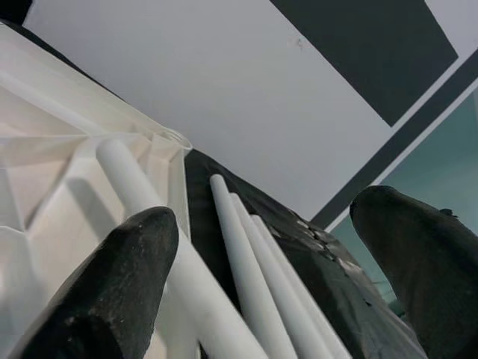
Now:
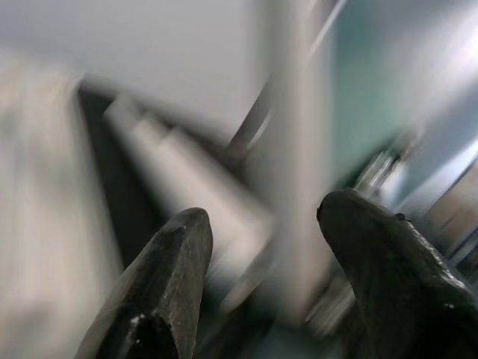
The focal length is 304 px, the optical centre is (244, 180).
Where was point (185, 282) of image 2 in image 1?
on the gripper
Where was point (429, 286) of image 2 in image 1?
on the gripper
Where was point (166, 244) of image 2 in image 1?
on the gripper
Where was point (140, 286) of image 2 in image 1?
on the gripper
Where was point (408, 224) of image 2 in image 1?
on the gripper
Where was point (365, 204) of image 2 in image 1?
on the gripper
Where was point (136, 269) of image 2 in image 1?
on the gripper
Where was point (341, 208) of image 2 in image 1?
on the gripper
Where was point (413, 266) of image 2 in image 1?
on the gripper
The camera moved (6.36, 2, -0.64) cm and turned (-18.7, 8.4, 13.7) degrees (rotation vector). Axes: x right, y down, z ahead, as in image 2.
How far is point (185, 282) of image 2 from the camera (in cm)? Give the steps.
Match in image 1: it moves with the camera, so can't triangulate
Depth ≈ 7.1 cm
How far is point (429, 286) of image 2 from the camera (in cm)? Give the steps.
Match in image 1: it moves with the camera, so can't triangulate
Depth ≈ 5.7 cm
